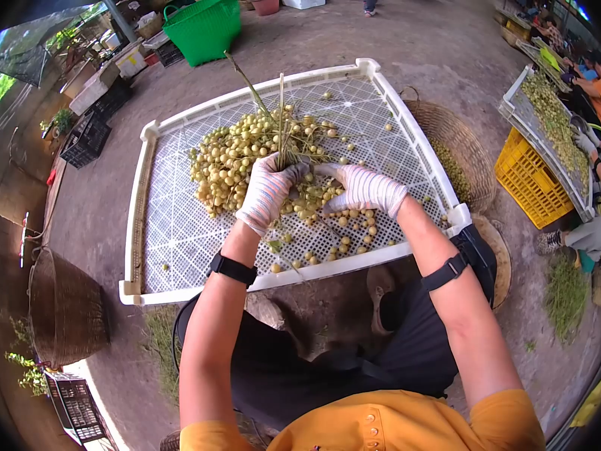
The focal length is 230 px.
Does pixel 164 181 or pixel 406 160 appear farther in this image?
pixel 164 181

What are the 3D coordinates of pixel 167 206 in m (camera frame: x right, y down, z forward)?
(-0.355, -0.049, 0.541)

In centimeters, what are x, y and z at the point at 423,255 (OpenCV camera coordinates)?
(16.9, 4.2, 28.4)

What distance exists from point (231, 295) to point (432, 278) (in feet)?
0.876

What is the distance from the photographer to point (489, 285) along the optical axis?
9.54 inches

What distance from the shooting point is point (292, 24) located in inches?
53.33

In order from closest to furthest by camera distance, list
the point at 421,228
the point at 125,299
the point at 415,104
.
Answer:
the point at 421,228 < the point at 125,299 < the point at 415,104

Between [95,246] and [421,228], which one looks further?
[95,246]

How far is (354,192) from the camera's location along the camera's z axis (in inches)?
12.94

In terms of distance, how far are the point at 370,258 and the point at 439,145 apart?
2.298 ft

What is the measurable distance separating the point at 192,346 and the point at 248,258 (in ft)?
0.463

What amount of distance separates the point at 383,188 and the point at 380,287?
16.90 inches

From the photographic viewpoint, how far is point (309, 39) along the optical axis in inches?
47.55

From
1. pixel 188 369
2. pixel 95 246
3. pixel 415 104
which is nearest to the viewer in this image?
pixel 188 369

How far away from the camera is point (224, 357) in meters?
0.256

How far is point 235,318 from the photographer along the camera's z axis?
284 mm

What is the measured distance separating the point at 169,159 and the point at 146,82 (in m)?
1.614

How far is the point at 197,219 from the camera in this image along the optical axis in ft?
1.697

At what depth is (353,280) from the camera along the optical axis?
2.401 ft

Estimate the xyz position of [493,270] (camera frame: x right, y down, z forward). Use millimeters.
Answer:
(286, 68, 248)

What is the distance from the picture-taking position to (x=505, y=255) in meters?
0.497

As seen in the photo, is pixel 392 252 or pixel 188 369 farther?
pixel 392 252

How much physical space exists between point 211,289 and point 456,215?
0.460 meters
